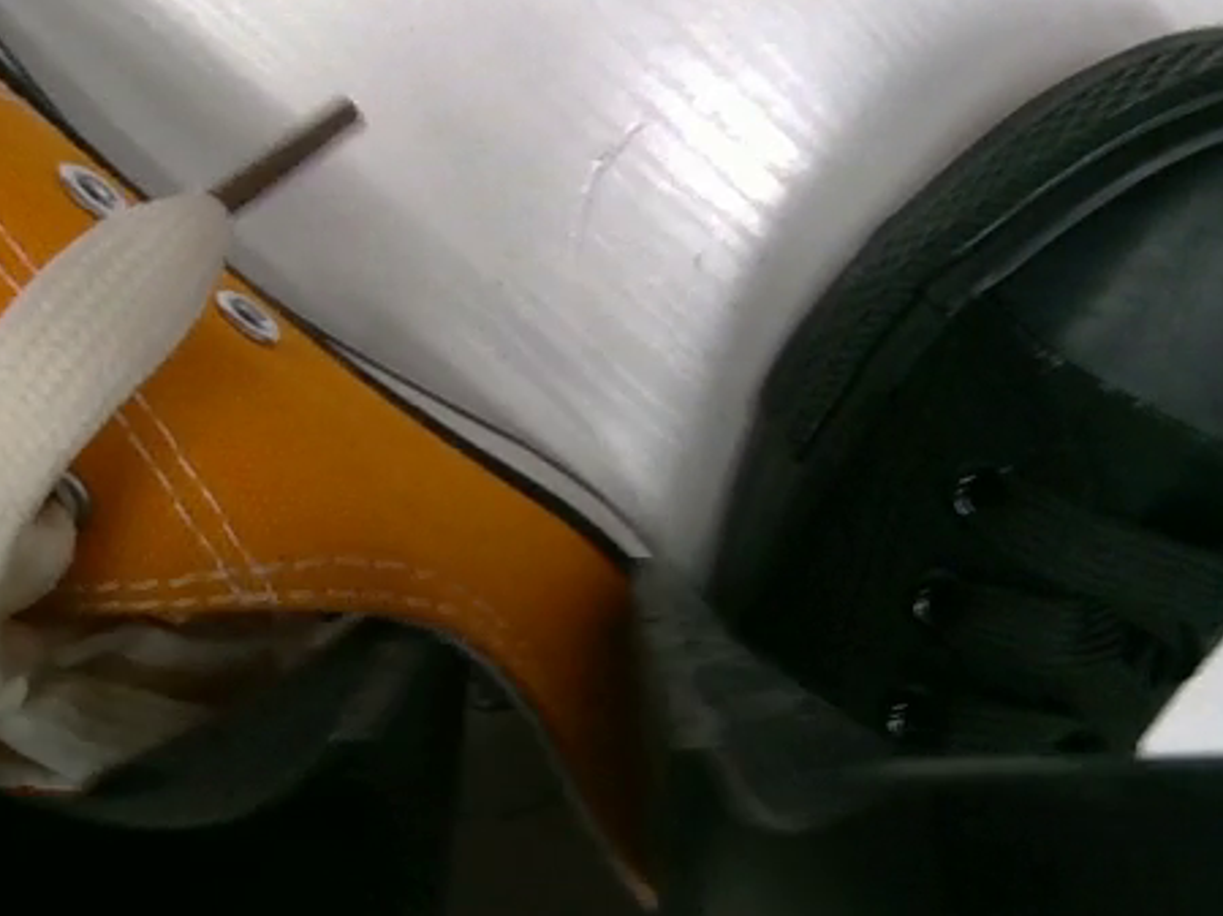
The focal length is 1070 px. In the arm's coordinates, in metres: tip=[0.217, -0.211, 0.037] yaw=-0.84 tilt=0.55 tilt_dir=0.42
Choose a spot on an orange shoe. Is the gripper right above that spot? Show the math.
Orange shoe: at (42, 487)
Going straight down, the gripper lands at: (547, 579)
Offset right in the image ~ -0.050 m
Offset up in the image ~ 0.034 m
Image right, in the arm's axes = (cos(yaw), sin(yaw)) = (cos(-0.84), sin(-0.84)) = (0.667, -0.745)
Image up, in the arm's axes = (-sin(yaw), cos(yaw)) = (0.745, 0.667)
Move = offset right * image right + offset up * image up = -0.050 * (0.667, -0.745) + 0.034 * (0.745, 0.667) = (-0.008, 0.060) m
Target = tip + move = (0.217, -0.211) + (-0.008, 0.060) = (0.209, -0.151) m
Distance to move = sqrt((-0.008)**2 + 0.060**2) = 0.061 m
Lined up (within 0.02 m)? 0.061 >= 0.02, so no
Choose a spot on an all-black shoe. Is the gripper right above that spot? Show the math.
All-black shoe: at (1074, 406)
Going straight down, the gripper lands at: (547, 579)
Offset right in the image ~ 0.067 m
Offset up in the image ~ 0.026 m
Image right, in the arm's axes = (cos(yaw), sin(yaw)) = (cos(-0.84), sin(-0.84)) = (0.667, -0.745)
Image up, in the arm's axes = (-sin(yaw), cos(yaw)) = (0.745, 0.667)
Move = offset right * image right + offset up * image up = 0.067 * (0.667, -0.745) + 0.026 * (0.745, 0.667) = (0.064, -0.033) m
Target = tip + move = (0.217, -0.211) + (0.064, -0.033) = (0.281, -0.244) m
Distance to move = sqrt(0.064**2 + (-0.033)**2) = 0.072 m
Lined up (within 0.02 m)? 0.072 >= 0.02, so no
